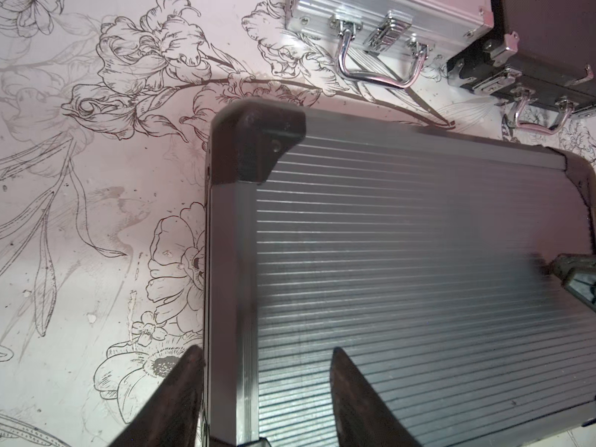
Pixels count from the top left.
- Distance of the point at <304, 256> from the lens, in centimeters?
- around 13.3 cm
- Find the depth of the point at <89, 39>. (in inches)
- around 7.1 in
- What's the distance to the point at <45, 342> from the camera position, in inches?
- around 6.0 in
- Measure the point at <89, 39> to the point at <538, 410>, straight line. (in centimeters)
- around 41.7 cm
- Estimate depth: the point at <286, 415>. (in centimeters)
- around 12.1 cm
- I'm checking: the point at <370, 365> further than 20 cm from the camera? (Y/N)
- N
